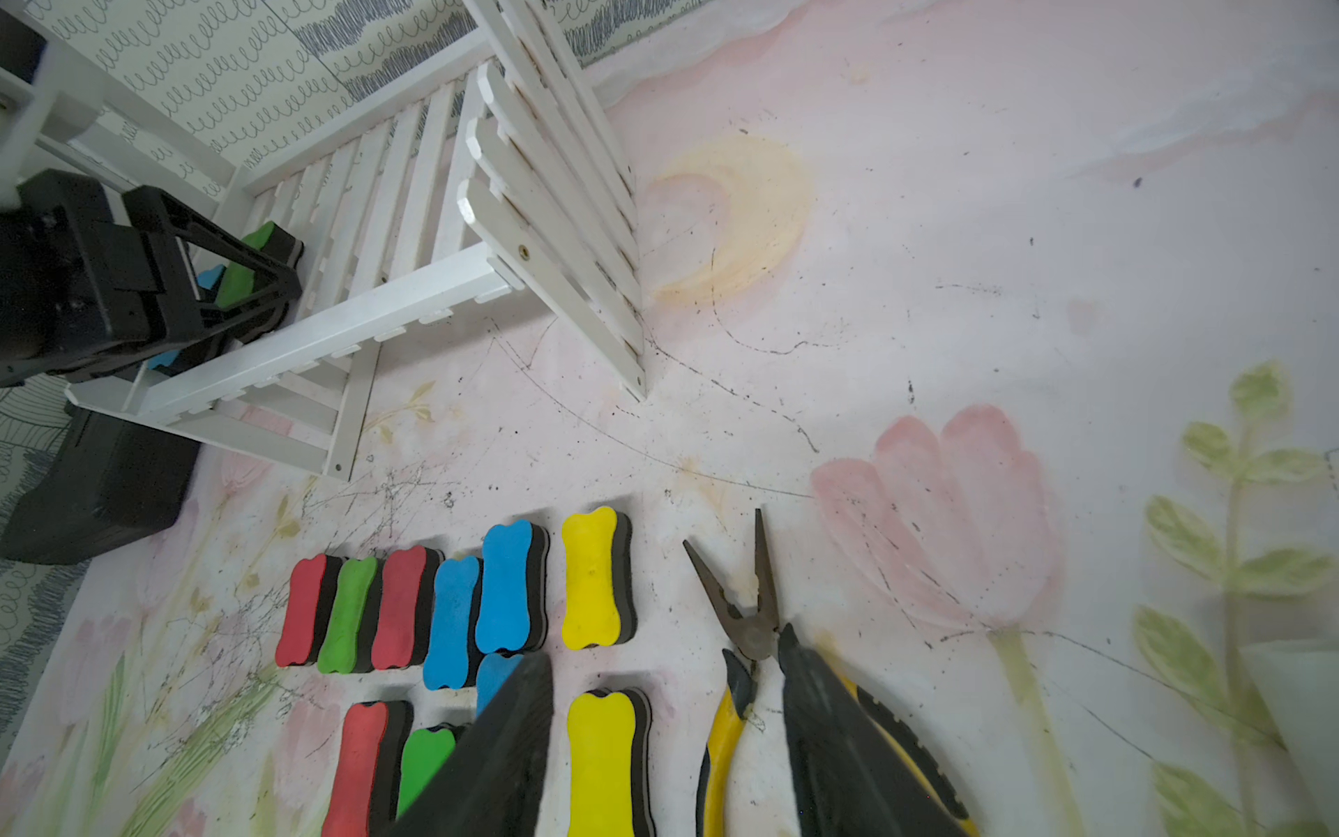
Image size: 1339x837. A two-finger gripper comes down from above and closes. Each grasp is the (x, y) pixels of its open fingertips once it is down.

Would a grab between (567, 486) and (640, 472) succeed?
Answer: No

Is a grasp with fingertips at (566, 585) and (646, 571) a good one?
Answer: Yes

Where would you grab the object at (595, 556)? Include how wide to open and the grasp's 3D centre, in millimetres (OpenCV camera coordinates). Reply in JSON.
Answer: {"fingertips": [[624, 658], [627, 500]], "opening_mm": 83, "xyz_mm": [-21, 90, 275]}

